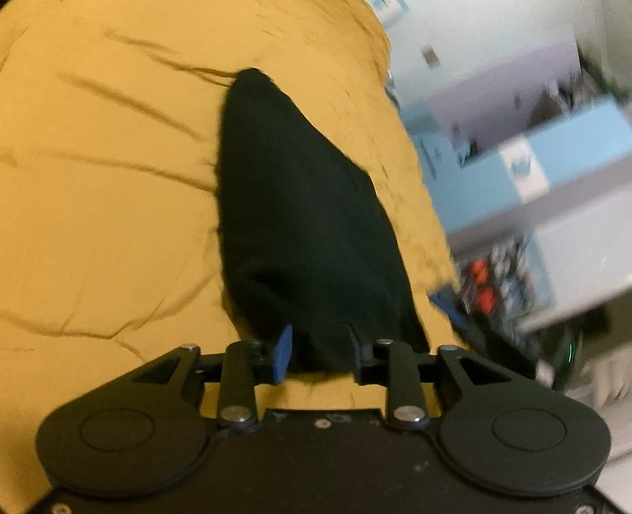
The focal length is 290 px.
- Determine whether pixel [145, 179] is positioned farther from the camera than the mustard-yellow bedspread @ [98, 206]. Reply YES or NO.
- YES
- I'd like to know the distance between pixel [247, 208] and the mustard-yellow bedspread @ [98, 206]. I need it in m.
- ~0.135 m
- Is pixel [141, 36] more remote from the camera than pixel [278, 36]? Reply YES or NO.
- NO
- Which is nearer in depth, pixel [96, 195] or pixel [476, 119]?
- pixel [96, 195]
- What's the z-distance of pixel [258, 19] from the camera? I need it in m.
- ~0.533 m
